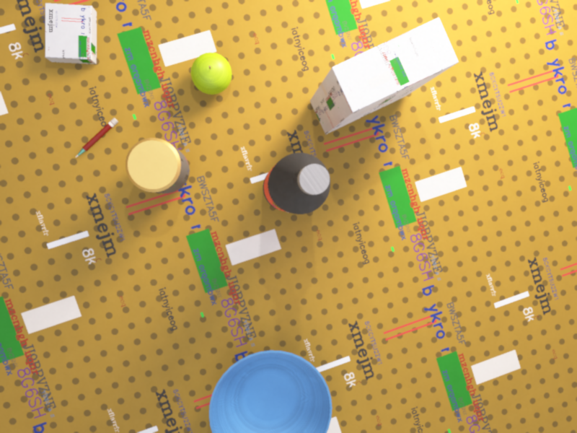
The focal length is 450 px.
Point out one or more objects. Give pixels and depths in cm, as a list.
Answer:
- bottle (293, 184): 49.8 cm
- box (382, 75): 56.3 cm
- bowl (270, 396): 75.1 cm

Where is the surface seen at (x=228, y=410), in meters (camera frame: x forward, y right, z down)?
(0.732, -0.096, 0.312)

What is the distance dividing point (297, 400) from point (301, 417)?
1.04 inches

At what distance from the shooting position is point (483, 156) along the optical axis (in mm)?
777

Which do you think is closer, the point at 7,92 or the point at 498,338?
the point at 7,92

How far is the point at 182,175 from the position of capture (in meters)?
0.659

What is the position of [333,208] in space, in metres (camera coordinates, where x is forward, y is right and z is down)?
(0.754, 0.075, -0.014)

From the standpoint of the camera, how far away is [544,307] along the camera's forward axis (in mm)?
797

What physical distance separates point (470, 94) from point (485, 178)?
5.68 inches

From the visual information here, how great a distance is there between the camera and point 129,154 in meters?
0.613

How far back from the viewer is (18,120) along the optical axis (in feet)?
2.298

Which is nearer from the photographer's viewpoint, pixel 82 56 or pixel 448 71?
pixel 82 56

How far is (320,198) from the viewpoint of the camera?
0.542m

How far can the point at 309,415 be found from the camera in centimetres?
74.4

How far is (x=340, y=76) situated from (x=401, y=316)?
423 mm

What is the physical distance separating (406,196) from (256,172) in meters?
0.255

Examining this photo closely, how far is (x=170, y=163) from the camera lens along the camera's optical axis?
2.028ft

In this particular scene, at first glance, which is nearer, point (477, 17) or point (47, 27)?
point (47, 27)
